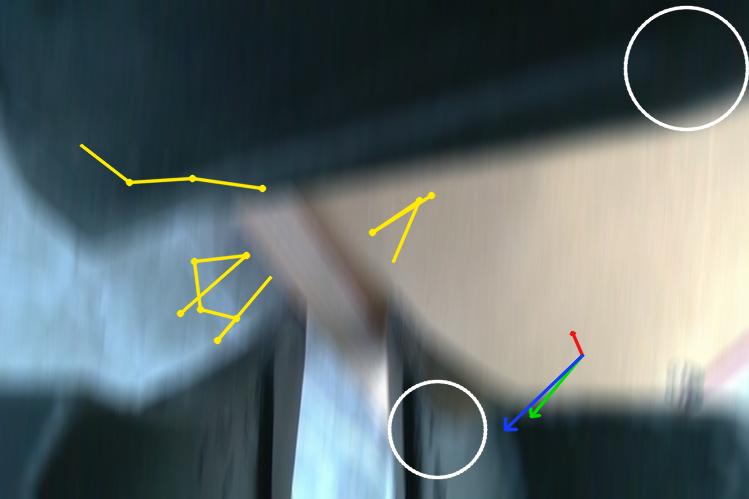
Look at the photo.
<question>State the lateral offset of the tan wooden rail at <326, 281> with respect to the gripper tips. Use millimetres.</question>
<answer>I'd say 5 millimetres to the left.</answer>
